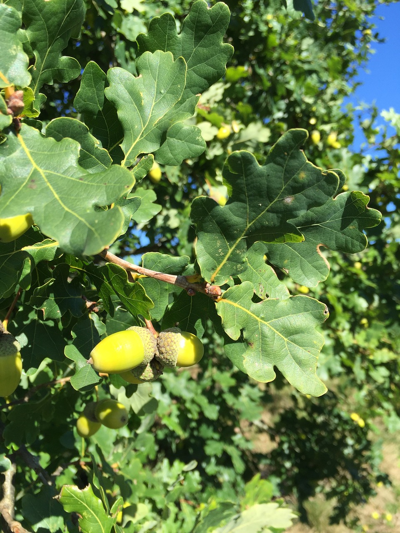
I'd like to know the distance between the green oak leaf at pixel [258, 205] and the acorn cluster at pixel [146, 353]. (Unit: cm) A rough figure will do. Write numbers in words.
Eight centimetres.
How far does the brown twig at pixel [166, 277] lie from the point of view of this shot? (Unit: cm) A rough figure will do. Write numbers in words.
Twenty-six centimetres.
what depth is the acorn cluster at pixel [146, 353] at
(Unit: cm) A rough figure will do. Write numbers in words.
Twenty-five centimetres.
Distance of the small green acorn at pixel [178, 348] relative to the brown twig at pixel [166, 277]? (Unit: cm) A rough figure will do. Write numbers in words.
Three centimetres.
